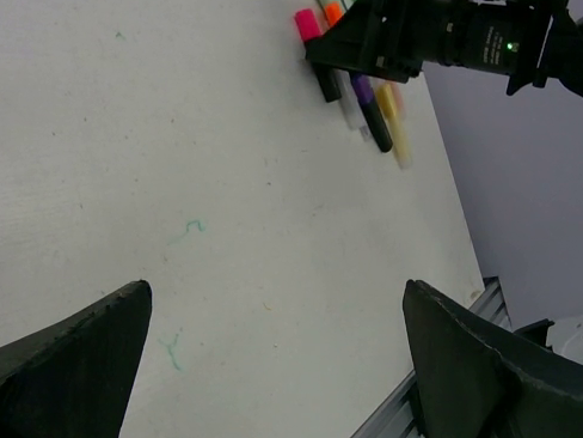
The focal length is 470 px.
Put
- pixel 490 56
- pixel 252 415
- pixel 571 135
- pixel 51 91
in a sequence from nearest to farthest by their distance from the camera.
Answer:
1. pixel 51 91
2. pixel 252 415
3. pixel 490 56
4. pixel 571 135

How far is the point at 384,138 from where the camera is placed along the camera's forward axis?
0.590 metres

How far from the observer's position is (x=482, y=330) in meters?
0.099

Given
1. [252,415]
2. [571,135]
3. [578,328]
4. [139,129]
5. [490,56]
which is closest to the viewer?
[139,129]

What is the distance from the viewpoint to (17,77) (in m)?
0.276

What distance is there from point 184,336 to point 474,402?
0.871 ft

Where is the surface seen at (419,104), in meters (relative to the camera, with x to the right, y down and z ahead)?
(0.208, -0.185, 0.741)

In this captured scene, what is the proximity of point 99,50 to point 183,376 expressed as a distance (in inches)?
9.05

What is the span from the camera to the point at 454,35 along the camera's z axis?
39.4 centimetres

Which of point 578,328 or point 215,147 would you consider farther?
point 578,328

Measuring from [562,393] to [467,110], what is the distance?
80.7cm

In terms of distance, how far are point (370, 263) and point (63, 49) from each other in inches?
14.45

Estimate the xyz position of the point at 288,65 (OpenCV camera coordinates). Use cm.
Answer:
(-0.3, -16.2, 48.6)

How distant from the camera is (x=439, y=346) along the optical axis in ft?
0.364

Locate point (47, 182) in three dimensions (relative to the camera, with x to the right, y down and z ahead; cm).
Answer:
(-14.4, -2.2, 27.7)

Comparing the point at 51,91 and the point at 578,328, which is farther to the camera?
the point at 578,328

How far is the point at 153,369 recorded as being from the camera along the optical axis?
12.01 inches

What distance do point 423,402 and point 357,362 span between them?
0.363 metres

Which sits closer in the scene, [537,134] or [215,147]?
[215,147]

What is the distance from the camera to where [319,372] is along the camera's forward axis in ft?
1.395

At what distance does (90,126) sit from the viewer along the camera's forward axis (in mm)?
305

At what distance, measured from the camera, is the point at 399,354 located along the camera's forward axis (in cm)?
53.6

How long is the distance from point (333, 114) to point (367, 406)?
1.038ft
